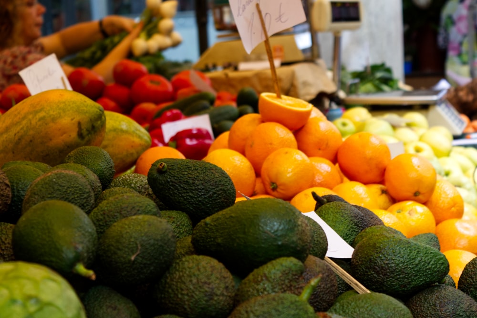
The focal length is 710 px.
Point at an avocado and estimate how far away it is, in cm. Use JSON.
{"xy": [254, 234], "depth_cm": 72.2}
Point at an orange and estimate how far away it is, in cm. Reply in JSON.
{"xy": [286, 173], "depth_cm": 100.9}
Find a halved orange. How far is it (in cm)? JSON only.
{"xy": [284, 110], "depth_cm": 109.6}
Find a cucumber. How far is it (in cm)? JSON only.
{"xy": [187, 102], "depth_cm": 157.0}
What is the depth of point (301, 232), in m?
0.733
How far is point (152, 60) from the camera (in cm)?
209.1
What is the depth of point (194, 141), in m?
1.267
